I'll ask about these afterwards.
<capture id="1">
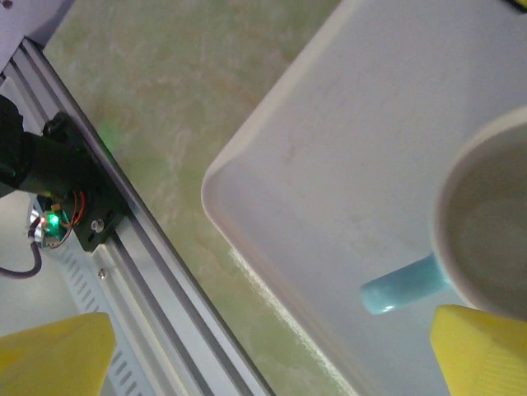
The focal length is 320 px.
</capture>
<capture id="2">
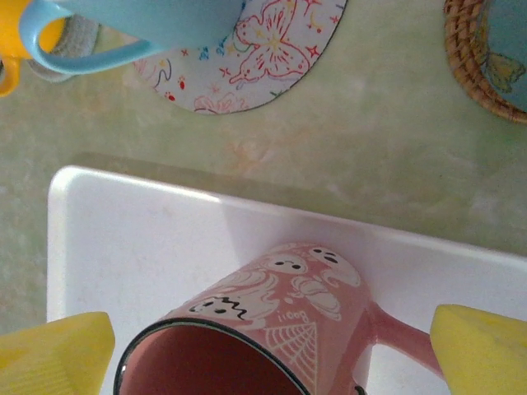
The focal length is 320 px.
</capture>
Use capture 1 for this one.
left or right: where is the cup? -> Right.
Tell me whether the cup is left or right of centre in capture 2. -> Left.
